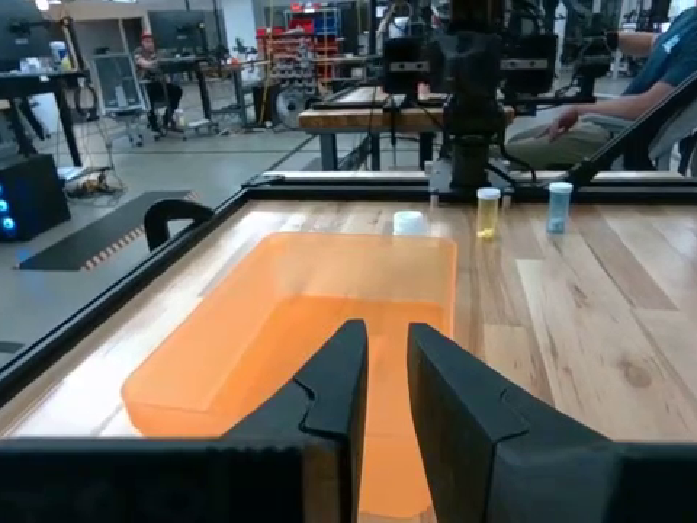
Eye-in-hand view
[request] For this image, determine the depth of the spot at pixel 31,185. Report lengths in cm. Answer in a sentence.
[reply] The camera sees the spot at pixel 31,185 at a depth of 302 centimeters.
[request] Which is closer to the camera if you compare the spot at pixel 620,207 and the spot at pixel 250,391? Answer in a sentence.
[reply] For the spot at pixel 620,207 versus the spot at pixel 250,391, closer to the camera is the spot at pixel 250,391.
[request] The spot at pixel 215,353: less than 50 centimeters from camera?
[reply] Yes.
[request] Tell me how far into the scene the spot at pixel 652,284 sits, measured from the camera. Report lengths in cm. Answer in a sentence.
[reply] The z-distance from the camera to the spot at pixel 652,284 is 47 centimeters.
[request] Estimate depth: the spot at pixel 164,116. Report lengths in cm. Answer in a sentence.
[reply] The distance from the camera to the spot at pixel 164,116 comes out to 476 centimeters.
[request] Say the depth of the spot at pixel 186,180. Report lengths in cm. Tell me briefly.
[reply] The spot at pixel 186,180 sits 354 centimeters from the camera.
